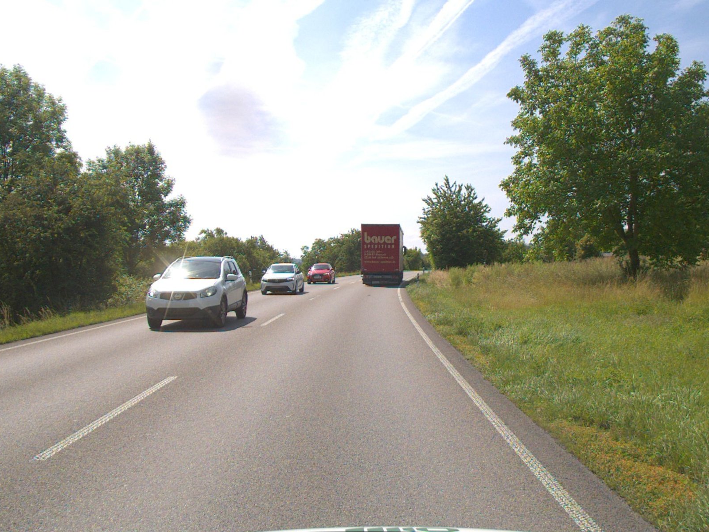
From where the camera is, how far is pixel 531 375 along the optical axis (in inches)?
358

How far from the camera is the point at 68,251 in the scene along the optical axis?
24474 mm

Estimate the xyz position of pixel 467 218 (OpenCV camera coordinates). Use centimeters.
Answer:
(1083, -434, 6838)

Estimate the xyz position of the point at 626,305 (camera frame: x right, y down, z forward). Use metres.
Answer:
(7.50, 1.03, 19.62)

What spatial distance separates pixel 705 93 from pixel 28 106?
28.3 meters

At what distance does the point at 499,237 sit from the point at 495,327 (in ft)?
184

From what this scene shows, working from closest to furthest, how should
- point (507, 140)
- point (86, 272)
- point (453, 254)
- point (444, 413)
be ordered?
point (444, 413) → point (86, 272) → point (507, 140) → point (453, 254)

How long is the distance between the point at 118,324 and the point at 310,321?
4.96 m

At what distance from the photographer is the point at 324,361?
11.3 meters

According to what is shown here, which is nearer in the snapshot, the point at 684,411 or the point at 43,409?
the point at 684,411

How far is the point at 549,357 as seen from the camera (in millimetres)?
10664

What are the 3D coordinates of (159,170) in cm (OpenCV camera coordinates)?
(-1356, -631, 4986)

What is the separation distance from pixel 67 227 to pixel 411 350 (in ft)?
50.5

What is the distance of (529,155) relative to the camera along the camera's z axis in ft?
91.5

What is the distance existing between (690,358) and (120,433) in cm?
727

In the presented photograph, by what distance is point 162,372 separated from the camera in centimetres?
1016

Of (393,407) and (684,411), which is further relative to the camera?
(393,407)

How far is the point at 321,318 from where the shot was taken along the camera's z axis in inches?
782

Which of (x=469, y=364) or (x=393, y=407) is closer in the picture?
(x=393, y=407)

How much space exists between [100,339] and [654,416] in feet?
37.2

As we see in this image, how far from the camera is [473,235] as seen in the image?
6686 centimetres

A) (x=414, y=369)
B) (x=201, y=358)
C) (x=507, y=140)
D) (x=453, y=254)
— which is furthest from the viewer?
(x=453, y=254)

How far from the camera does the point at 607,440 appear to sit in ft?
20.2
